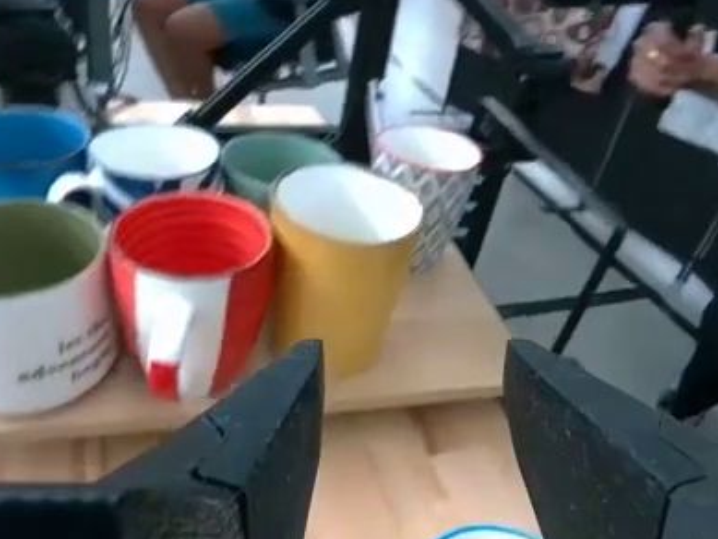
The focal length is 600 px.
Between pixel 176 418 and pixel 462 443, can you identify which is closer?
pixel 176 418

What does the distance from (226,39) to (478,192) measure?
1.508 m

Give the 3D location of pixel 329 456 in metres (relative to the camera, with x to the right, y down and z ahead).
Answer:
(-0.020, 0.127, 0.407)

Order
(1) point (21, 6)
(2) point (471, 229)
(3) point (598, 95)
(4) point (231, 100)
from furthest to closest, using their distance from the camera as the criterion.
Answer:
1. (3) point (598, 95)
2. (2) point (471, 229)
3. (4) point (231, 100)
4. (1) point (21, 6)

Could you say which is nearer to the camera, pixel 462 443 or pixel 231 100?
pixel 462 443

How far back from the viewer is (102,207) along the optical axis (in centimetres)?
37.8

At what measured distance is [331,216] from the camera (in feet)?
1.147

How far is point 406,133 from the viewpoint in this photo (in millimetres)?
495

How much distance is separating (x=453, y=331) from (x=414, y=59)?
361.4 cm

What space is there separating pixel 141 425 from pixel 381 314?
159 mm

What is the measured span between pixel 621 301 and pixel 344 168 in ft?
6.758

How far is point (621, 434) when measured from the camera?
0.228 ft

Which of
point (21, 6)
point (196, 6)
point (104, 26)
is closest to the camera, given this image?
point (21, 6)

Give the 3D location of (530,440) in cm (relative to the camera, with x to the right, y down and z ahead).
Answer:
(2.6, 2.6, 9.2)

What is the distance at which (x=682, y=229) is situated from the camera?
2385mm

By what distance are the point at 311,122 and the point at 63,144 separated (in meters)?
0.442

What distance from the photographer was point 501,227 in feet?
8.211

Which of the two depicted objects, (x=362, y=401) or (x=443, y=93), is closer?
(x=362, y=401)

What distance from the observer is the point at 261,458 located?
0.064 metres

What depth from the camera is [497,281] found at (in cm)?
216.5

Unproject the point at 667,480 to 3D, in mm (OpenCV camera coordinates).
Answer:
(31, 21, 60)

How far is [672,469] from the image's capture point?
0.203 feet

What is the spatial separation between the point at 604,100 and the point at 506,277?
103.1cm
